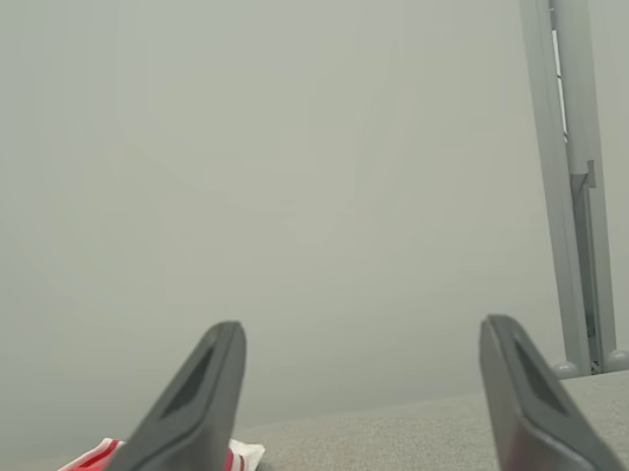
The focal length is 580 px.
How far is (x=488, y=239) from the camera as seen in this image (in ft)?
2.356

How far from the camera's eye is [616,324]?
28.27 inches

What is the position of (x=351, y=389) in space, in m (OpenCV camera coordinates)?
(0.051, 0.214, 0.793)

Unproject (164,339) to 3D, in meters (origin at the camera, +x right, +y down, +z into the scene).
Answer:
(-0.208, 0.145, 0.821)

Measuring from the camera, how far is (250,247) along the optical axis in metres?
0.771

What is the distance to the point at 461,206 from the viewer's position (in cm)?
71.5

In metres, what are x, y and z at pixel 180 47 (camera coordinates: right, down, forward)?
(-0.157, -0.221, 0.728)

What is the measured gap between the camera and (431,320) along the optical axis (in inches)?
29.64

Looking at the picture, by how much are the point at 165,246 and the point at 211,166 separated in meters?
0.127

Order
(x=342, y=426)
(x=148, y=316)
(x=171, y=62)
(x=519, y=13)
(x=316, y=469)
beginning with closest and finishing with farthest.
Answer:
1. (x=316, y=469)
2. (x=342, y=426)
3. (x=519, y=13)
4. (x=171, y=62)
5. (x=148, y=316)

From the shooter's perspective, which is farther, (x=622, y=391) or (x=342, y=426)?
(x=342, y=426)

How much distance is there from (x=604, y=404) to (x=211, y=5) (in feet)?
1.951

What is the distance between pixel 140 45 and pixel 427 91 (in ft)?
1.134

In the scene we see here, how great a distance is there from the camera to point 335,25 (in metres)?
0.695

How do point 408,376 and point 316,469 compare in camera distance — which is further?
point 408,376

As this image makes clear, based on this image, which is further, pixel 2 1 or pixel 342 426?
pixel 2 1

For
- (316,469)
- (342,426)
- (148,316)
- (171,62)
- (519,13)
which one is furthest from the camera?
(148,316)

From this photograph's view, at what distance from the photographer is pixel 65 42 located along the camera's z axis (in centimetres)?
74.8

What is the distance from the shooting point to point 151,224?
2.575 ft

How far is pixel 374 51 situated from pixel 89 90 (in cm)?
35.3

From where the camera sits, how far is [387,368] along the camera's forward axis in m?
0.777

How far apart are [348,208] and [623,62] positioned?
35.5 cm

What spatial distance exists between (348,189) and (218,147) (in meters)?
0.170
